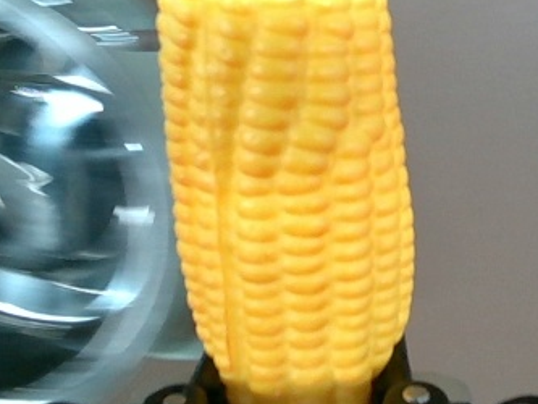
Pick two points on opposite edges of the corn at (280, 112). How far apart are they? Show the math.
True size ≈ 4.2 cm
Edges: (167, 124), (397, 100)
Size in the image = √((397 - 167)² + (124 - 100)²) = 231 px
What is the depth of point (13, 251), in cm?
39.3
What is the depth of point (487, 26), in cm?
39.6
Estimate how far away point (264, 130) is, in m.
0.106
